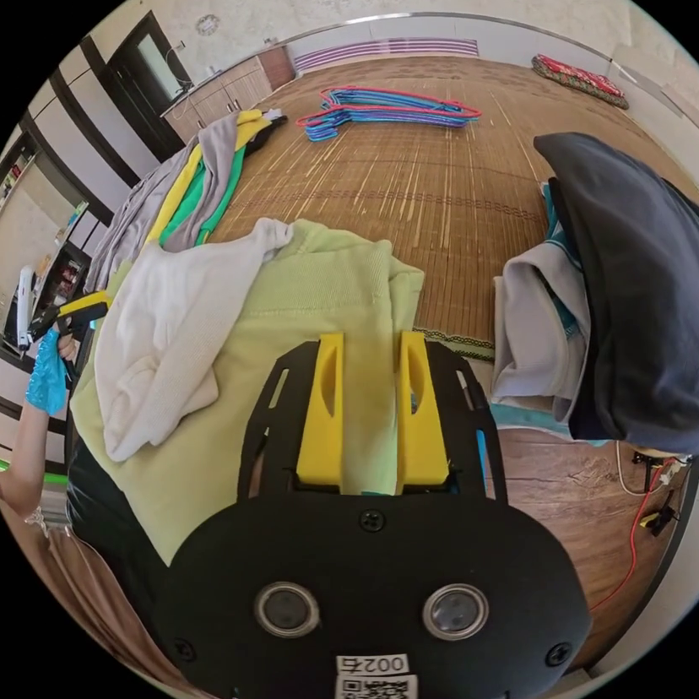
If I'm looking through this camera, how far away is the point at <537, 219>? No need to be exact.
21 cm

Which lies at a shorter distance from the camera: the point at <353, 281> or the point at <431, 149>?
the point at <353, 281>

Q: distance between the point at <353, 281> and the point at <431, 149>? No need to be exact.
32 cm

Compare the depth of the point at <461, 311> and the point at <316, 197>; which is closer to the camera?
the point at <461, 311>

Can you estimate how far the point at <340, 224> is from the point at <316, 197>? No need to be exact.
8 cm

